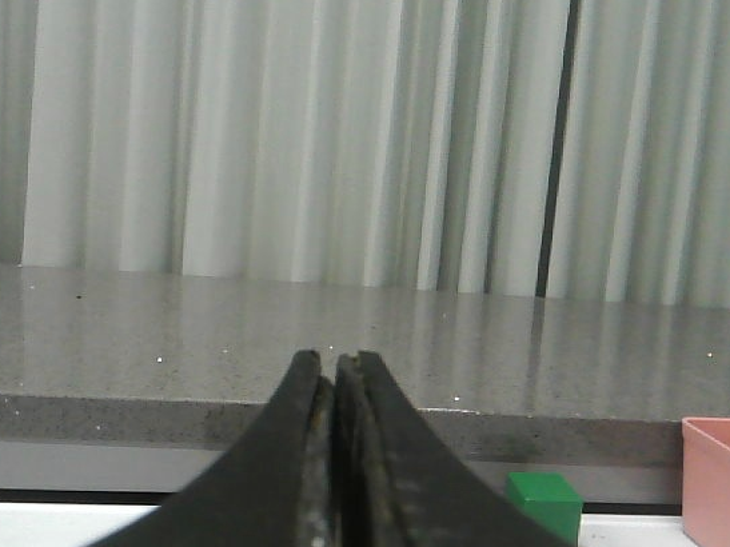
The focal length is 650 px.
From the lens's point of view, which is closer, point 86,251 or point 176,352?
point 176,352

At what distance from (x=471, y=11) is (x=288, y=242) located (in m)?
0.523

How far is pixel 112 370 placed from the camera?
2.024ft

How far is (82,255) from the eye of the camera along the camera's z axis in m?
1.143

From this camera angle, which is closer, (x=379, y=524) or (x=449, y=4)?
(x=379, y=524)

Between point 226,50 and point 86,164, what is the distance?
1.027 feet

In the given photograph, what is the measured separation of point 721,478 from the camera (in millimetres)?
545

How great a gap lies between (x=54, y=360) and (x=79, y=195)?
574mm

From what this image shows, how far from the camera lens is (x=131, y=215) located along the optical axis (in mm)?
1118

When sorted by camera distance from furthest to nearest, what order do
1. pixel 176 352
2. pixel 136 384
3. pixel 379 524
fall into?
pixel 176 352 → pixel 136 384 → pixel 379 524

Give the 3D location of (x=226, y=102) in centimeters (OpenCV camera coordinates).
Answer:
(-23.7, -29.3, 110.4)

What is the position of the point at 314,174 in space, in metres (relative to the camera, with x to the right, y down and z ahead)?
(-0.089, -0.175, 1.144)

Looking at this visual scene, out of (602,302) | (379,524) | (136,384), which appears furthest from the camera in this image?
(602,302)

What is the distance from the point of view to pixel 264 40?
113.0cm

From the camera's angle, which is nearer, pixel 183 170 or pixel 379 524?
pixel 379 524

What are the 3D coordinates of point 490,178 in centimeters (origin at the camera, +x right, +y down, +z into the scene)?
(23.0, -17.5, 120.4)

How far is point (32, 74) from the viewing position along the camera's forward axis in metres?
1.085

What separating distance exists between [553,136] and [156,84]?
0.711 m

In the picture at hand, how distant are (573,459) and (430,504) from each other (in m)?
0.583

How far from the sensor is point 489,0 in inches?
45.07

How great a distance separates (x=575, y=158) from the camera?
1.216 meters

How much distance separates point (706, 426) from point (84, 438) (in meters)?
0.540

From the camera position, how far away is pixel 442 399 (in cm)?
61.3
